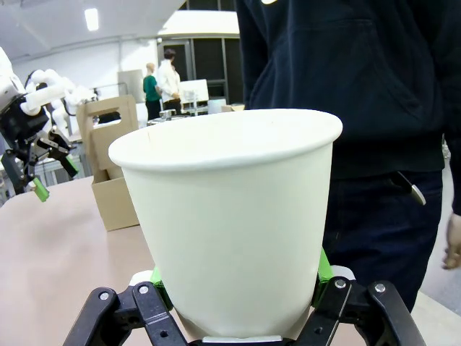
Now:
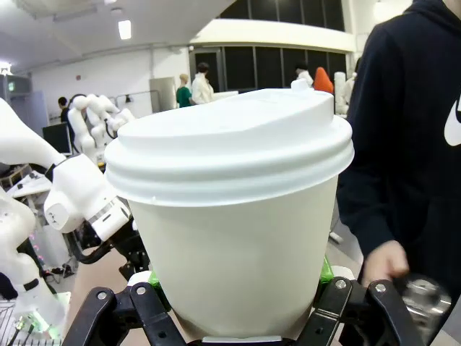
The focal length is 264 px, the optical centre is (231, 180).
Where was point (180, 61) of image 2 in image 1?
[148, 53]
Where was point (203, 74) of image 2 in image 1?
[169, 61]
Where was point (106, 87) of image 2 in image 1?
[74, 81]
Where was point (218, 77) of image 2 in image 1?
[187, 69]
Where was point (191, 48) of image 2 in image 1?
[160, 40]
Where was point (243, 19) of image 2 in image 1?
[211, 10]
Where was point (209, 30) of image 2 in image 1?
[177, 20]
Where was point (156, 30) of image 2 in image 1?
[123, 20]
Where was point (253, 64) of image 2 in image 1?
[222, 55]
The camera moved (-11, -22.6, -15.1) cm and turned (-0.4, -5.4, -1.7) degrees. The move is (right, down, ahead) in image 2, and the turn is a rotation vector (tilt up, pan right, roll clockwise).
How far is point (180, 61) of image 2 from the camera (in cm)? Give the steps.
Match in image 1: (148, 53)
Lens distortion: too large to triangulate
Depth ≈ 586.8 cm
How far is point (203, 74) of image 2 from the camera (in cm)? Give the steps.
Match in image 1: (169, 61)
Lens distortion: too large to triangulate
Depth ≈ 414.1 cm
